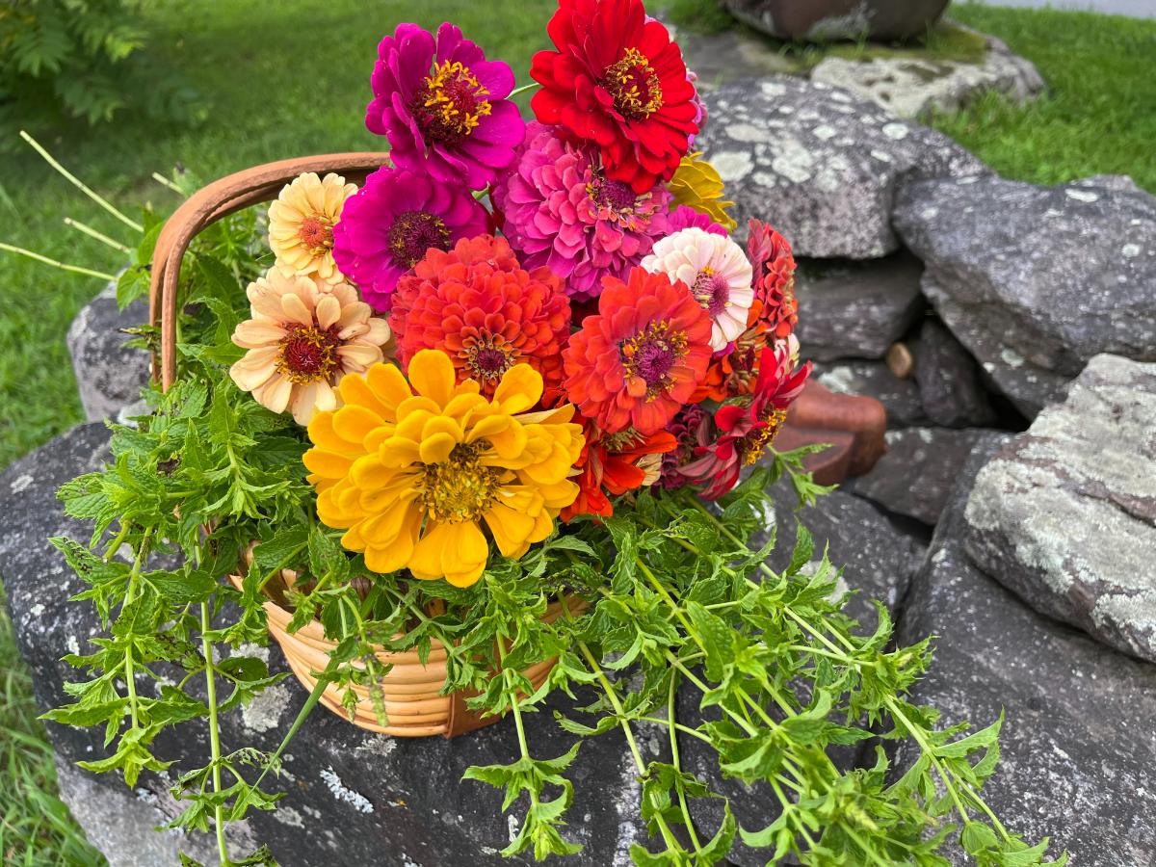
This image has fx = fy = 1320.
### I'm about to grab the yellow zinnia at (440, 467). How wide is it? Report lengths in inches. Answer in a sentence.
Width-wise, the yellow zinnia at (440, 467) comes in at 4.0 inches.

### From the camera's point of view, is the gray rock at (822, 163) or the basket handle farther away? Answer in a sentence.
Comparing the gray rock at (822, 163) and the basket handle, the more distant object is the gray rock.

